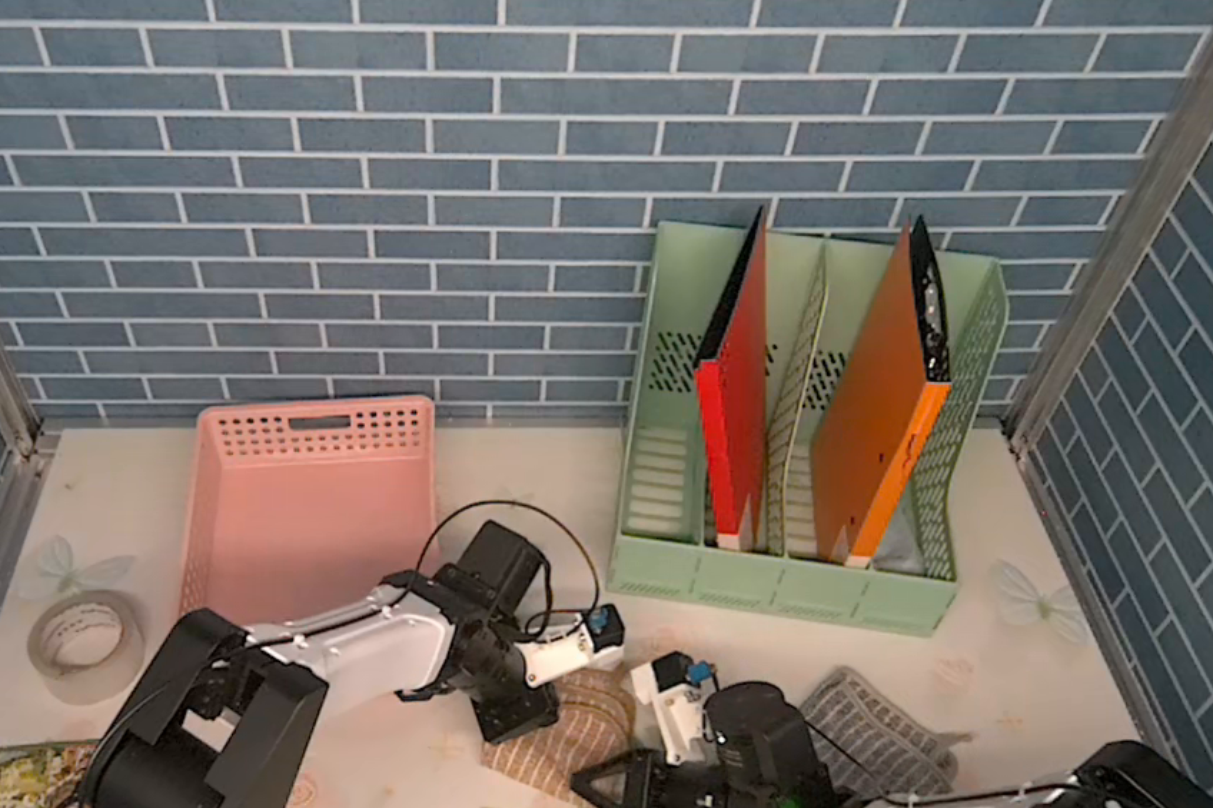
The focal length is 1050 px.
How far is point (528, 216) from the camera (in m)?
1.057
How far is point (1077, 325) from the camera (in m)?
1.141
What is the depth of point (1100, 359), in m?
1.138
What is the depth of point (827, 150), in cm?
100.3
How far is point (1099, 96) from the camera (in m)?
0.959
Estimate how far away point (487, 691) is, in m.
0.867
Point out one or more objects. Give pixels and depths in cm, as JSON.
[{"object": "orange folder", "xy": [876, 424], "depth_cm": 86.5}, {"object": "red folder", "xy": [731, 365], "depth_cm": 88.8}, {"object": "green file organizer rack", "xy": [818, 292], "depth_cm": 105.1}]
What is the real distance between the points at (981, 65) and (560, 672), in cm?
66.0
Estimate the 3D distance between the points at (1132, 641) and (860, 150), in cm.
57.7
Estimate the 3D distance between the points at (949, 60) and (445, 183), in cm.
46.5
